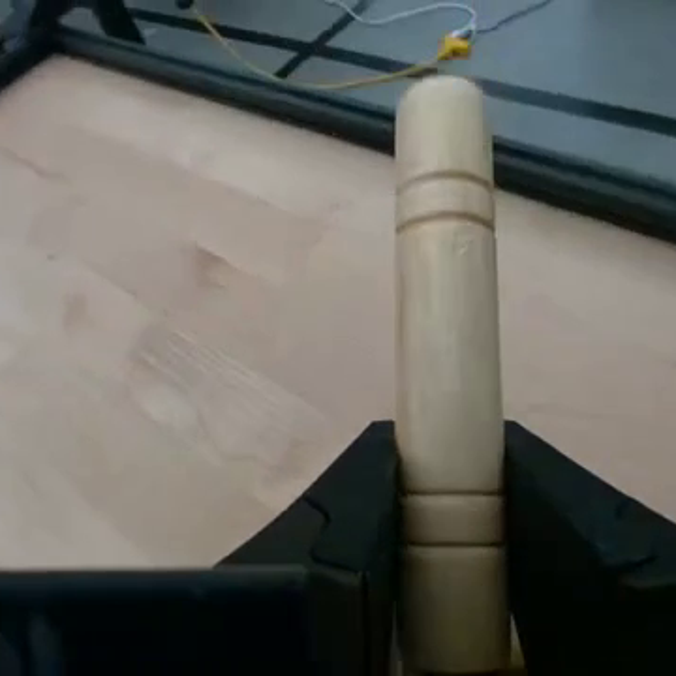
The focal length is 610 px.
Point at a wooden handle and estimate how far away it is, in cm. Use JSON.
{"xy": [455, 629], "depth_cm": 8.4}
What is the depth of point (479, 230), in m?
0.100
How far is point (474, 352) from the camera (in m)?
0.094
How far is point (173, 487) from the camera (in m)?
0.275
